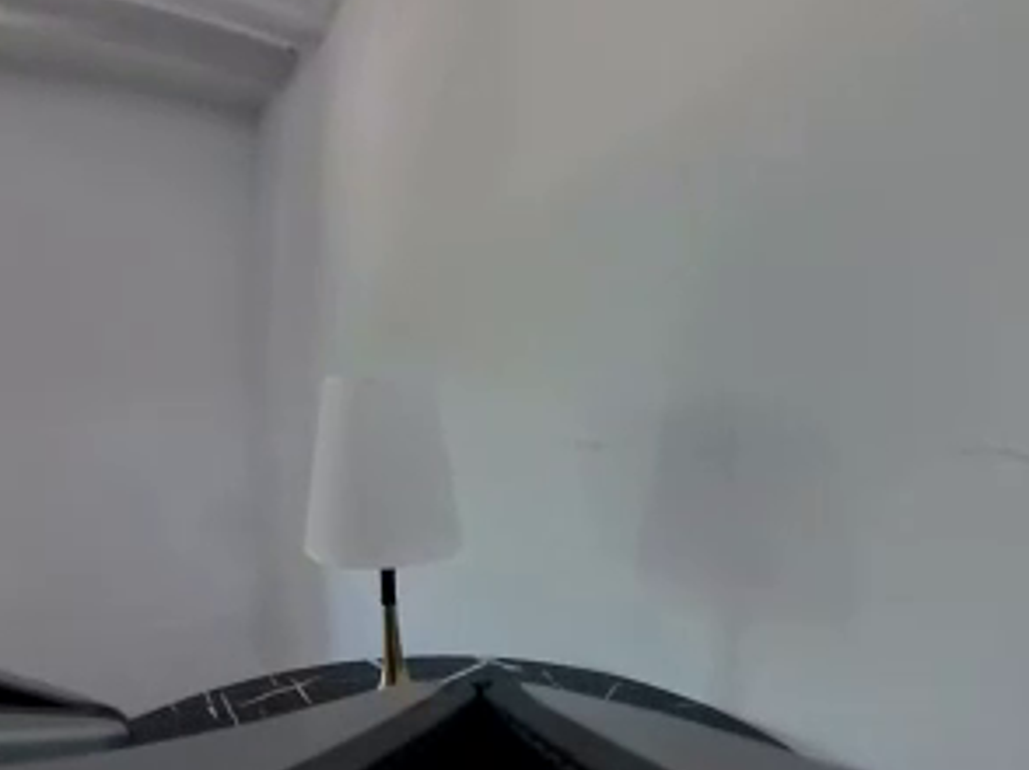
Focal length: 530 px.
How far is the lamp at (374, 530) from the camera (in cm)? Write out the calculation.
Real span ≈ 14.2 cm
Opposite edges: (310, 524), (460, 538)
Span in the image = √((460 − 310)² + (538 − 524)²) = 151 px
Depth = focal length × real span / span in the image = 530 × 14.2 / 151 = 49.8 cm
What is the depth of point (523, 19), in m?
0.687
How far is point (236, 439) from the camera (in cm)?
158.3
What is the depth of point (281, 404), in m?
1.376
